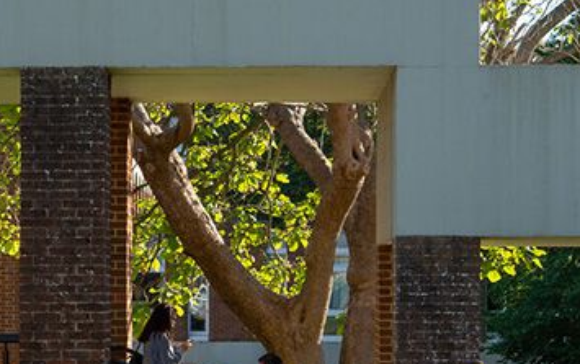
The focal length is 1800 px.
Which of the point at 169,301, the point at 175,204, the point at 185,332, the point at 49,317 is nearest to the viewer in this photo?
the point at 49,317

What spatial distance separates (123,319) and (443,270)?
3179 mm

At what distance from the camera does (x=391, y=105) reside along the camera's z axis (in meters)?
14.8

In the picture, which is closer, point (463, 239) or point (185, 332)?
point (463, 239)

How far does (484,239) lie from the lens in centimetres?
1454

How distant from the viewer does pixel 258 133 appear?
2552cm

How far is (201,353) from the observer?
149 feet

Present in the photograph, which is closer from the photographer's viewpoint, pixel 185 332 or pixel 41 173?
pixel 41 173

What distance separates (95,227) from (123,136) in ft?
5.32

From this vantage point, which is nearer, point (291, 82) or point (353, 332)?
point (291, 82)

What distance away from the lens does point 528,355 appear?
3572cm

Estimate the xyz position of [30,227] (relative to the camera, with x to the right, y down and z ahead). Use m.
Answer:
(-2.05, 0.36, 14.19)

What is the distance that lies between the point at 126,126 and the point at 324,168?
24.5 ft

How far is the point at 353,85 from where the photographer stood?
15.5 metres

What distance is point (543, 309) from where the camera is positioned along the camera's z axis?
34741mm

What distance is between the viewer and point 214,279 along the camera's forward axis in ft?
74.4

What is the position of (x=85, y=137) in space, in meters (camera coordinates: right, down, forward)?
(-1.61, -0.35, 14.19)

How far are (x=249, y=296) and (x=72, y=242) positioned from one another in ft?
28.5

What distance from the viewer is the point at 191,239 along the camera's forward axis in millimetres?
22192

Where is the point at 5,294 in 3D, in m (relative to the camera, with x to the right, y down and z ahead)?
(-5.52, 2.19, 34.99)

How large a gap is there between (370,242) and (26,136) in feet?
30.8

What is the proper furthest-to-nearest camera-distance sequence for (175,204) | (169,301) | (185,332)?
1. (185,332)
2. (169,301)
3. (175,204)

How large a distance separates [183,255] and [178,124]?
3770 millimetres
